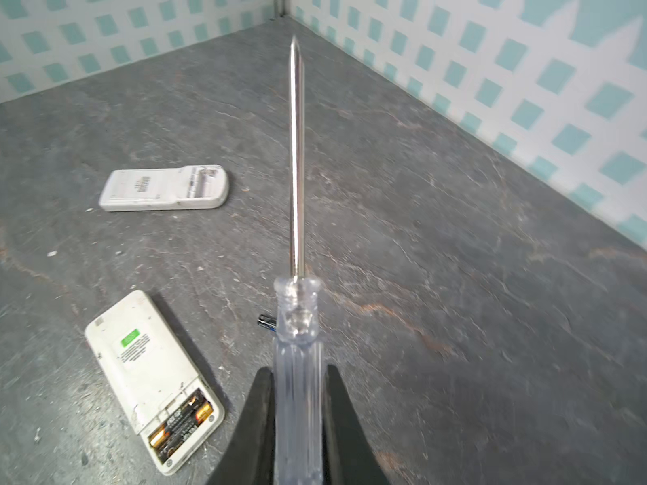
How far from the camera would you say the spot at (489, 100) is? 429 millimetres
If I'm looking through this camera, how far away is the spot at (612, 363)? 278 millimetres
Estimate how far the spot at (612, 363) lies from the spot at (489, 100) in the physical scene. 341 millimetres
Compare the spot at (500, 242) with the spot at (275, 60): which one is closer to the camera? The spot at (500, 242)
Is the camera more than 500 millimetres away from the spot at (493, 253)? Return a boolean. False
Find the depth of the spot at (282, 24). 586 millimetres
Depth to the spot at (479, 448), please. 232 millimetres
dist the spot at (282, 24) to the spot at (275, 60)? 151 millimetres
